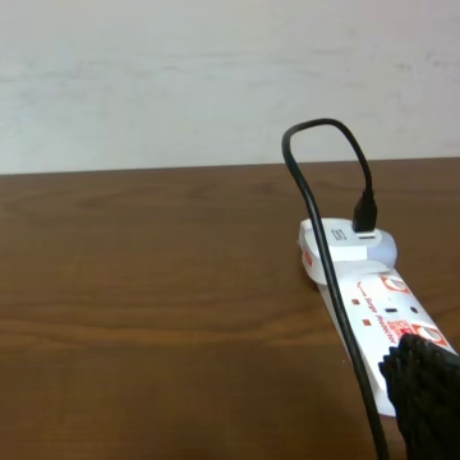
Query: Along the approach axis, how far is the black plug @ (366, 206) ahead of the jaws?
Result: 23.5cm
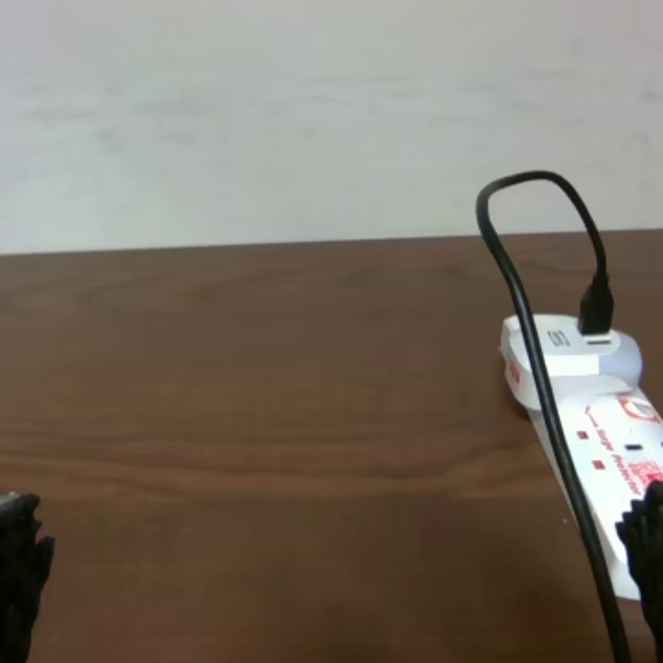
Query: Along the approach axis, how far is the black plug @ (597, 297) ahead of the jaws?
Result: 23.6cm
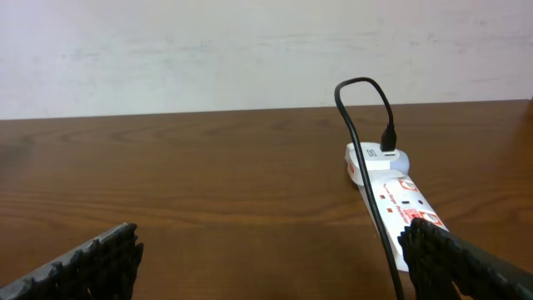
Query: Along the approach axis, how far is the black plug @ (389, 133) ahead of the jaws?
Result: 23.6cm
